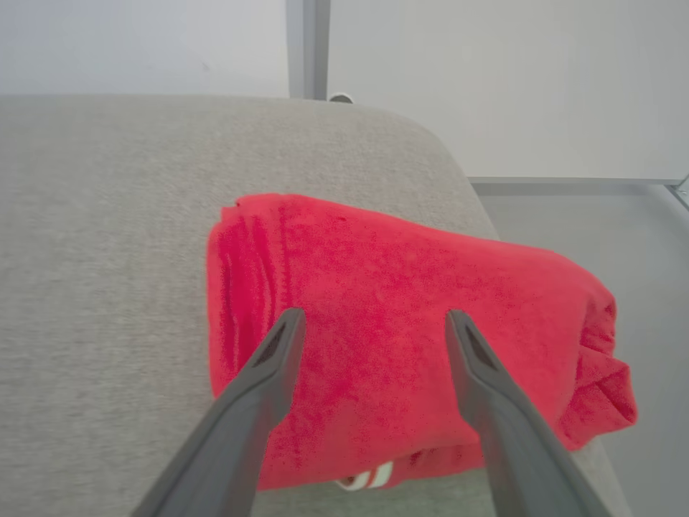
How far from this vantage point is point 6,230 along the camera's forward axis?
0.205 metres

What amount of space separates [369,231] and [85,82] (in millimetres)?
459

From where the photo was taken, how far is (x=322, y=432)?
13.5cm

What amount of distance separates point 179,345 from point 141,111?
0.228 m

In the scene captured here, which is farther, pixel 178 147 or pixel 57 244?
pixel 178 147

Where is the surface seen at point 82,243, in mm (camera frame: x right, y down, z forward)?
(-147, -8, 206)

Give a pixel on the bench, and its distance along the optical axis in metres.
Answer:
[54,287], 0.187 metres

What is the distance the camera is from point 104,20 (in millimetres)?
393

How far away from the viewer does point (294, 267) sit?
6.14 inches

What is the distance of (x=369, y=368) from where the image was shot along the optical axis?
145mm

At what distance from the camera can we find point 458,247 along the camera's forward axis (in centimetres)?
17.7

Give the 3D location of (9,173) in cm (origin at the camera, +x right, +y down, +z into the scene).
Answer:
(-21.6, -5.5, 23.5)

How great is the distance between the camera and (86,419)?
0.154m

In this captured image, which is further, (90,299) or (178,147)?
(178,147)

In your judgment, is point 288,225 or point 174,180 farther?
point 174,180

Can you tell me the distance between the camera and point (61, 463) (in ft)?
0.473

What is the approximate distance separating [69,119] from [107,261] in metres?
0.163

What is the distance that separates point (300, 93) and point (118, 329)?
470 millimetres
